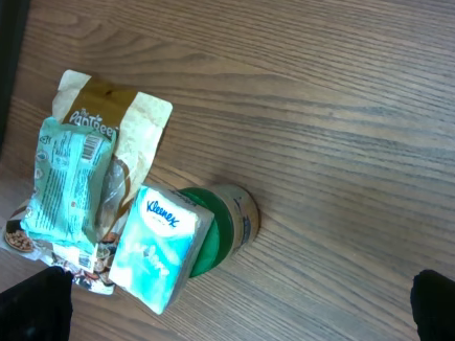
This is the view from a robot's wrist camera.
Question: Robot, how far forward along the tool axis is the smooth green plastic lid from your fingertips in millimetres? Tell me briefly.
Answer: The smooth green plastic lid: 123 mm.

Question: How far is the teal-and-white Kleenex tissue pack displaced sideways from the gripper fingers in millimetres? Tell me briefly.
Answer: Maybe 54 mm left.

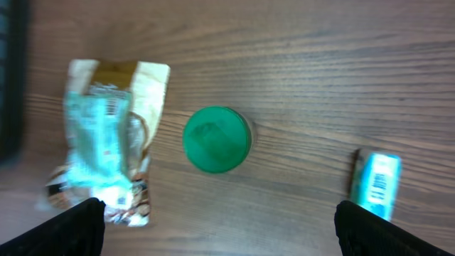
Question: Robot, how far forward along the tool axis is the teal packet near <378, 164> from your fingertips in millimetres? Tell me briefly.
Answer: The teal packet near <378, 164>: 113 mm.

Question: How far is the teal packet near <378, 164> displaced sideways from the gripper fingers in millimetres? Tell me briefly.
Answer: Maybe 146 mm right.

